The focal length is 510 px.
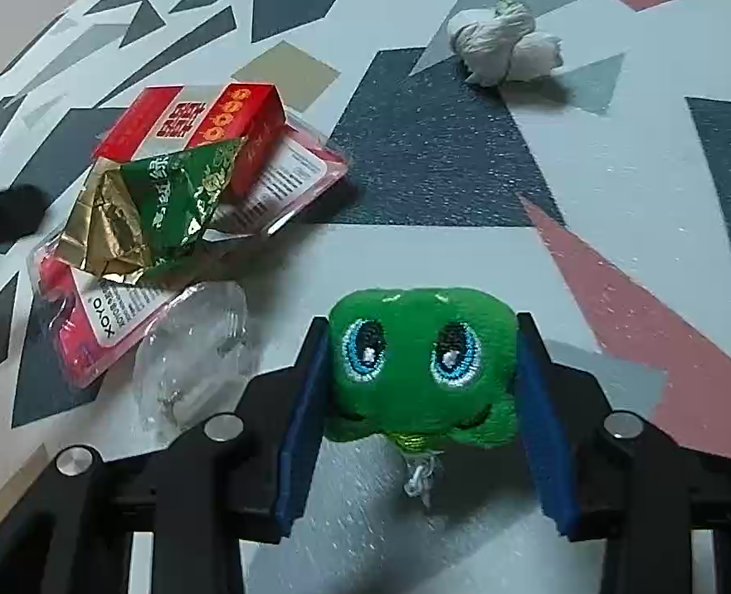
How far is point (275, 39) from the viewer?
1.096ft

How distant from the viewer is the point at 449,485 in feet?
0.49

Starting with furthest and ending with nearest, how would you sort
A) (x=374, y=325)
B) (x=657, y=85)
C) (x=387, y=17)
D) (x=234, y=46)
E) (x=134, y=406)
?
(x=234, y=46), (x=387, y=17), (x=657, y=85), (x=134, y=406), (x=374, y=325)

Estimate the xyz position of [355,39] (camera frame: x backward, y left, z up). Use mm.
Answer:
(-305, 9, 167)

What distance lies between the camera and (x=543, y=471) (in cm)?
8.4

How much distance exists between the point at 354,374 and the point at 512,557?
75 mm

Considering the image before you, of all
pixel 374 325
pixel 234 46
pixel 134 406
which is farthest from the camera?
pixel 234 46

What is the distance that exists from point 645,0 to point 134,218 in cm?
33.5

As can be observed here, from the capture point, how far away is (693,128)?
19.5 centimetres

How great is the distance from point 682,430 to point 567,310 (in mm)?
59

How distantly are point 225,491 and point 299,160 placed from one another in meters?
0.18

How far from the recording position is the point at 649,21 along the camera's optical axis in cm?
24.9

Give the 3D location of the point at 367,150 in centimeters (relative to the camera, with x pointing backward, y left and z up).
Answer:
(-23.9, 0.0, 7.0)

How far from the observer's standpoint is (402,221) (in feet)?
0.69

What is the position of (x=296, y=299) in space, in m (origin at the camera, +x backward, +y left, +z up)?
(-0.202, 0.027, -0.001)

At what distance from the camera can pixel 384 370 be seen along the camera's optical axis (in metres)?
0.12

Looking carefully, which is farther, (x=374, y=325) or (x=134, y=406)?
(x=134, y=406)

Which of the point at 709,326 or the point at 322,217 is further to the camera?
the point at 322,217

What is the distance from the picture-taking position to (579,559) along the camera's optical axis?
0.12m

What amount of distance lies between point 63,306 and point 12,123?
1.042ft

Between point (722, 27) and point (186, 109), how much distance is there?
32.2 cm

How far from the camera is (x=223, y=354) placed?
0.583 feet
